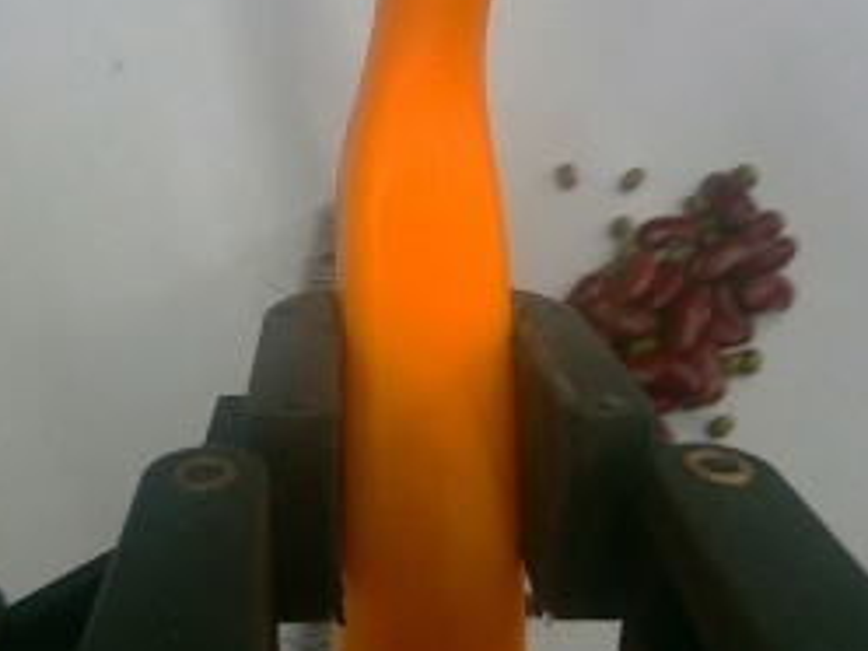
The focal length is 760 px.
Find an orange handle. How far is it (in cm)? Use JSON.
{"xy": [428, 642], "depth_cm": 8.4}
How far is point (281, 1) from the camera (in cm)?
18.1
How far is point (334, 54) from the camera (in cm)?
17.7
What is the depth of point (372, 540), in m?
0.087
